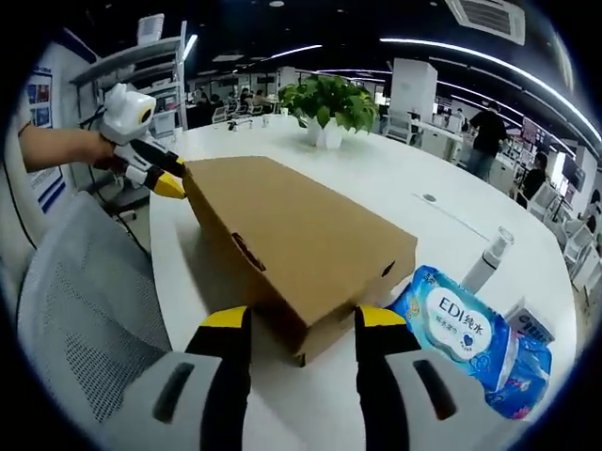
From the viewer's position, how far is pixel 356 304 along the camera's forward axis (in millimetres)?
107

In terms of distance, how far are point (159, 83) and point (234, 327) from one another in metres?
3.571

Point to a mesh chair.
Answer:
[84, 310]

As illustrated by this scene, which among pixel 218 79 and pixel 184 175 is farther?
pixel 218 79

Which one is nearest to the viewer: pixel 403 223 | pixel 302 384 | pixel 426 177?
pixel 302 384

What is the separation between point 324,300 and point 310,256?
0.032 metres

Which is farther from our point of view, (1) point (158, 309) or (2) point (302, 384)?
(1) point (158, 309)

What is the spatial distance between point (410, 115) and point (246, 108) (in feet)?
15.259

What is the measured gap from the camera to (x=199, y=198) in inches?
7.19

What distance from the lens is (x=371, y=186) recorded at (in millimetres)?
469

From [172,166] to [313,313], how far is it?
30.6 centimetres

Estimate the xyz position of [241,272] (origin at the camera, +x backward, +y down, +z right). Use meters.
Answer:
(-0.119, 0.032, -0.038)

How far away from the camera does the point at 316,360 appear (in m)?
0.162

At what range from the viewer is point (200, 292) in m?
0.219

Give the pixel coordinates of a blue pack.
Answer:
(466, 339)

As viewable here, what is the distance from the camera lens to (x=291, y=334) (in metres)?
0.089

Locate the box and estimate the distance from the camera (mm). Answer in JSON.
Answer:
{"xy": [292, 235], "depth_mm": 132}

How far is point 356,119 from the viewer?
2.065 feet

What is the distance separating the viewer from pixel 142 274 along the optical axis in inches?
8.90

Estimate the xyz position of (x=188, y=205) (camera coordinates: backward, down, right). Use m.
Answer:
(-0.382, -0.037, -0.248)
